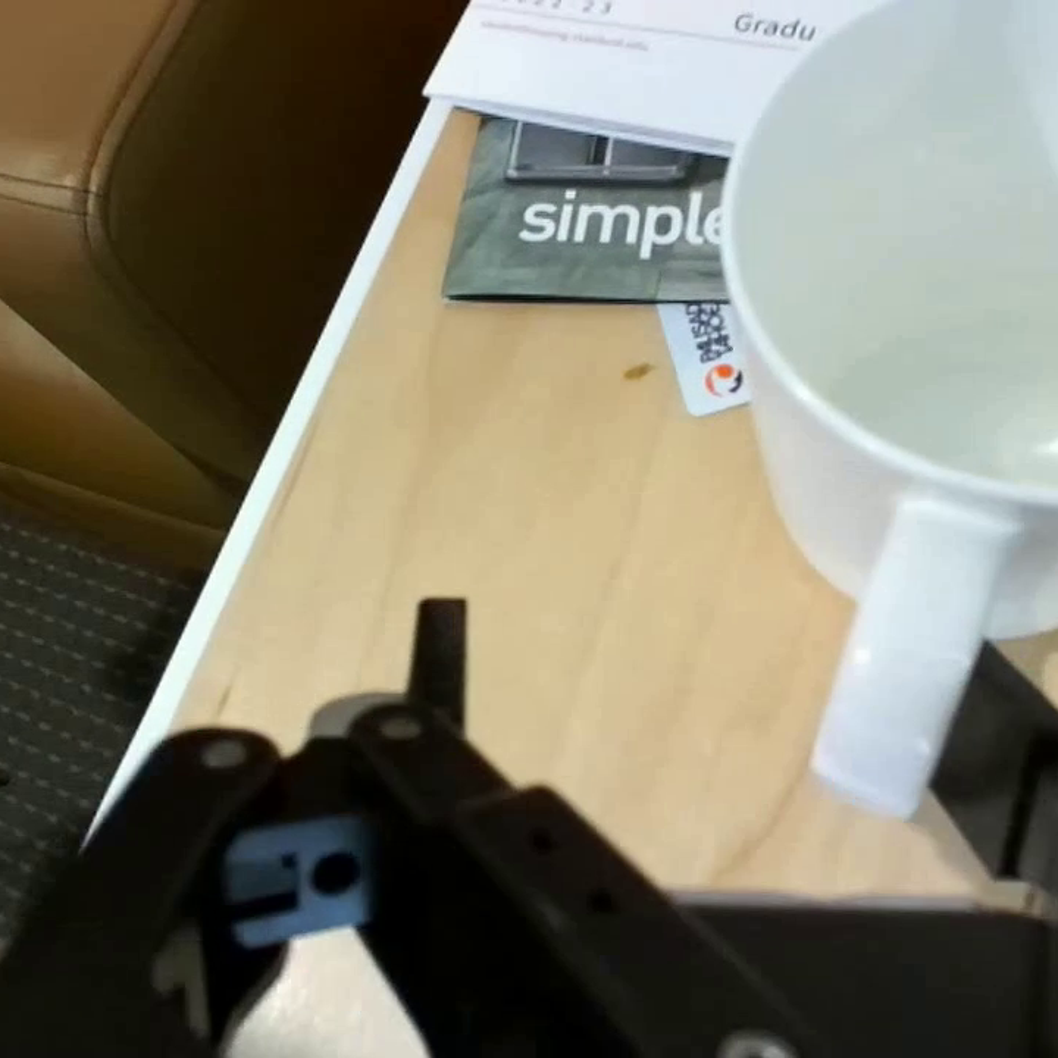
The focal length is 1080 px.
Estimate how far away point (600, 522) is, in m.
0.241
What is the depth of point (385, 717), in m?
0.121
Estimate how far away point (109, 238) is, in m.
0.351
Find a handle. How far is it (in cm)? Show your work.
Location: (923, 604)
Edge pixels: (859, 802), (959, 504)
Apparent span = sqrt((959 - 859)**2 + (802 - 504)**2) = 314 px
Actual span ~ 4.1 cm
Distance = focal length * actual span / apparent span = 1080 * 4.1 / 314 = 14.1 cm
